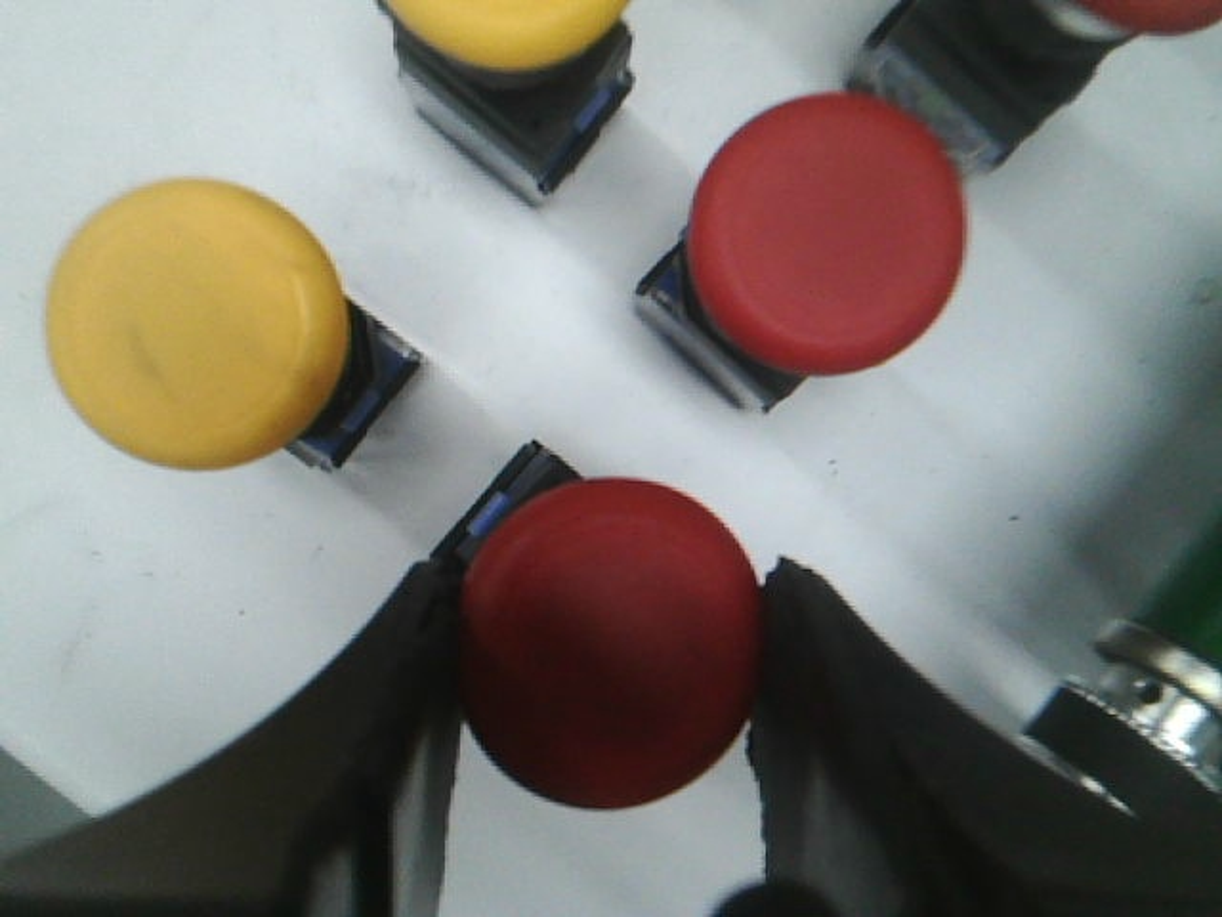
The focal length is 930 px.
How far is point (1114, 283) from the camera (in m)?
0.210
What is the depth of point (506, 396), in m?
0.200
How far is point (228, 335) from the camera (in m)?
0.123
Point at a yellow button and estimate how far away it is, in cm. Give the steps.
Position in the image: (197, 310)
Endpoints: (48, 323), (348, 323)
Apparent span = 348 − 48 = 300 px
Real span ≈ 3.8 cm
Depth = focal length × real span / apparent span = 930 × 3.8 / 300 = 11.8 cm
